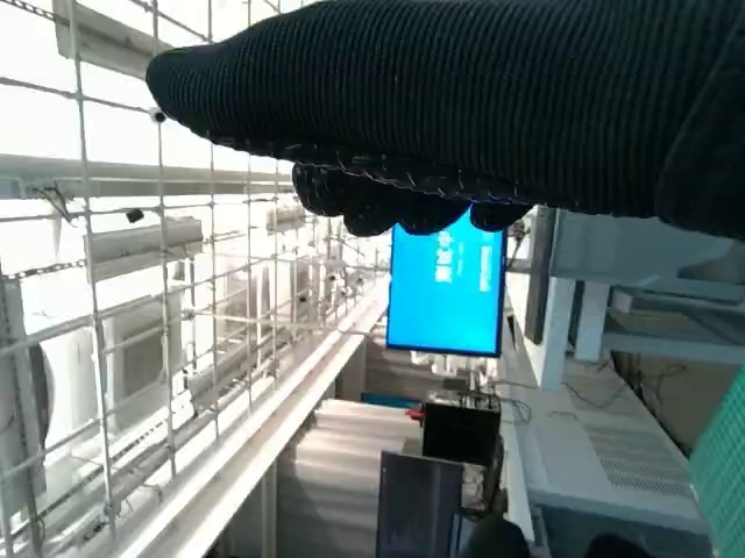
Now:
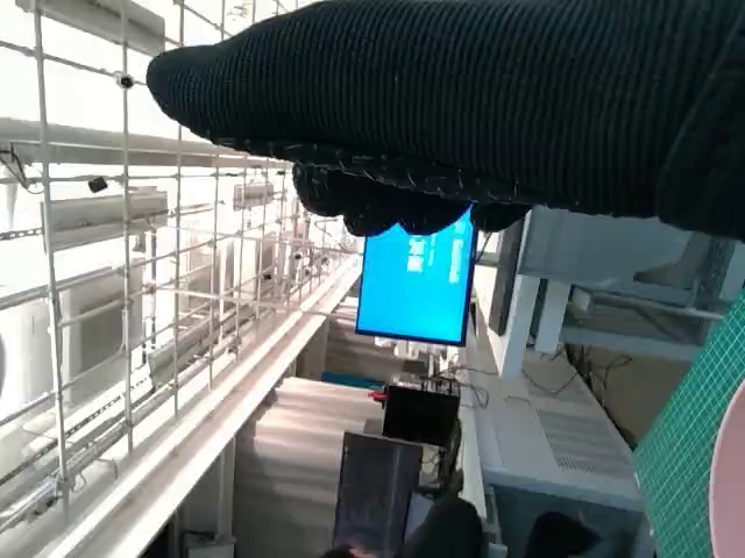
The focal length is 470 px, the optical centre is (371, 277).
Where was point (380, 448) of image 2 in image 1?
[418, 468]
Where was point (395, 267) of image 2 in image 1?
[423, 279]
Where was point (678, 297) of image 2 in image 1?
[729, 293]
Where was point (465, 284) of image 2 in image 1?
[496, 292]
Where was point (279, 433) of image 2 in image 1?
[320, 455]
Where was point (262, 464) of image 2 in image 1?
[303, 488]
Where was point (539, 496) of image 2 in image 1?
[591, 517]
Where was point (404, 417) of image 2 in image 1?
[443, 436]
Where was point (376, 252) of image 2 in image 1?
[402, 264]
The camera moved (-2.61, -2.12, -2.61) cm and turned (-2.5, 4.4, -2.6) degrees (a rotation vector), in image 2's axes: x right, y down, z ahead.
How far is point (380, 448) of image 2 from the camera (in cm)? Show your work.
Match in image 1: (418, 468)
Lens distortion: small
With the camera's turn undone = (418, 468) rotated by (2.5, -4.4, 2.6) degrees = (373, 445)
Disparity in x = 373 - 380 = -7 px, too small to triangulate
Depth by eye ~ 196.1 cm
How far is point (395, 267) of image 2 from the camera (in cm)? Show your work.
Match in image 1: (423, 279)
Lens distortion: small
With the camera's turn undone = (423, 279) rotated by (2.5, -4.4, 2.6) degrees = (387, 260)
Disparity in x = 387 - 395 = -8 px, too small to triangulate
Depth by eye ~ 145.9 cm
